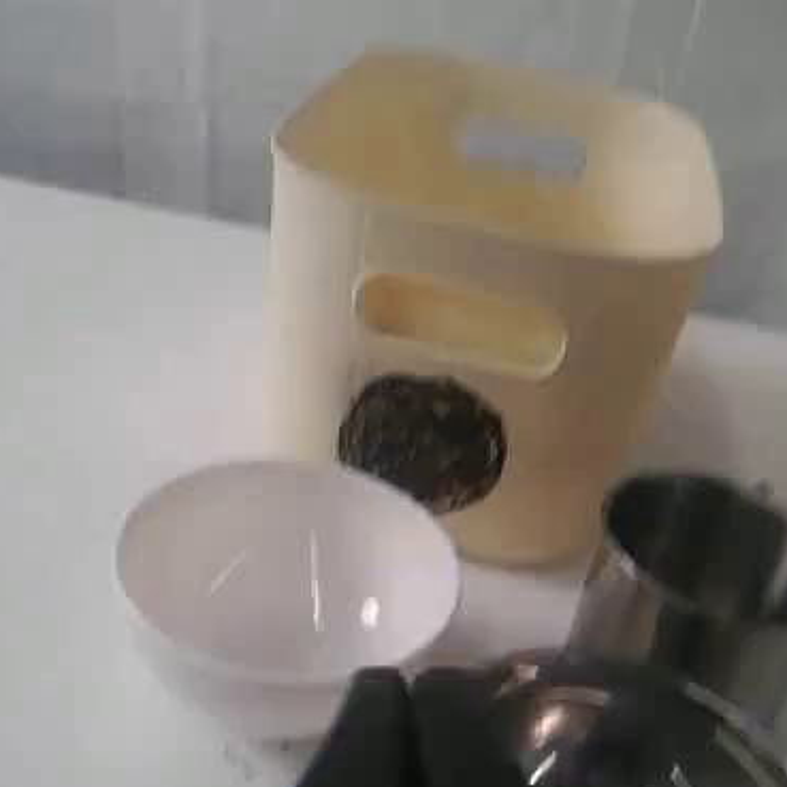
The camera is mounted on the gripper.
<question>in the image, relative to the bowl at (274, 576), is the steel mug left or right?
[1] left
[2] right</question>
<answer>[2] right</answer>
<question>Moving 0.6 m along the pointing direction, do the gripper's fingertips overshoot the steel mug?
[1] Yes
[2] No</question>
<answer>[1] Yes</answer>
